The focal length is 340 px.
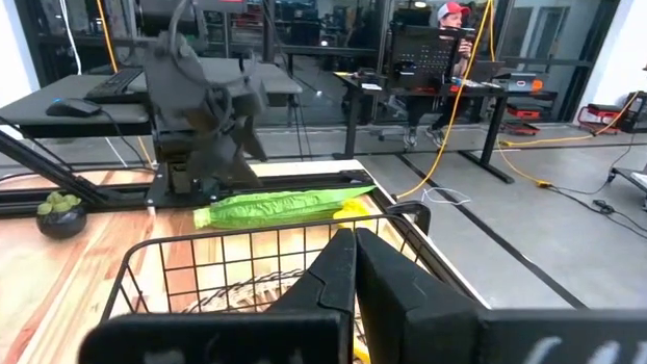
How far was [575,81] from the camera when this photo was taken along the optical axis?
4.23 metres

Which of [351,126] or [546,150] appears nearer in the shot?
[351,126]

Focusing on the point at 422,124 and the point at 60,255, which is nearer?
the point at 60,255

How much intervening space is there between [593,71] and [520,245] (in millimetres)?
3452

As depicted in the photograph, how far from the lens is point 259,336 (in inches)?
1.39

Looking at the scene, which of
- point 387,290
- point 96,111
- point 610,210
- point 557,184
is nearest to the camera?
point 387,290

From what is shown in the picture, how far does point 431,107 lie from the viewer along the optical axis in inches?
104.93

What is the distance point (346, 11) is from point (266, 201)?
3.38m

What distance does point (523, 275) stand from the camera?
1.75 meters

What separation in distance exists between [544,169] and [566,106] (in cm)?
185.2

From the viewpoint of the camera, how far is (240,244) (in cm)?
53.0

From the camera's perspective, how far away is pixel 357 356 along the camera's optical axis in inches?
14.18

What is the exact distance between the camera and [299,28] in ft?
11.15

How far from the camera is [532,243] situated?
201.9 cm

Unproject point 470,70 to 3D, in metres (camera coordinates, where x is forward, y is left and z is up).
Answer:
(2.440, -1.068, 0.812)

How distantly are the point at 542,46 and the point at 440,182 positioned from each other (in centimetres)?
252.0

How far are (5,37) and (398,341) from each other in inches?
152.02

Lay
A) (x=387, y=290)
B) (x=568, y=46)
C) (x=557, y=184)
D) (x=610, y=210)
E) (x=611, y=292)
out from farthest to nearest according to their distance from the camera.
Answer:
(x=568, y=46)
(x=557, y=184)
(x=610, y=210)
(x=611, y=292)
(x=387, y=290)

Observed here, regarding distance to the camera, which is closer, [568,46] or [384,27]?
[384,27]

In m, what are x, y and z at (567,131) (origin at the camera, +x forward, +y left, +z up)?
(4.202, -3.072, 0.636)

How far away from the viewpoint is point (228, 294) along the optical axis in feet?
1.41

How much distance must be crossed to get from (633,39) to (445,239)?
3907 millimetres

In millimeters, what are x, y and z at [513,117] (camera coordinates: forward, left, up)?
(4018, -2275, 780)
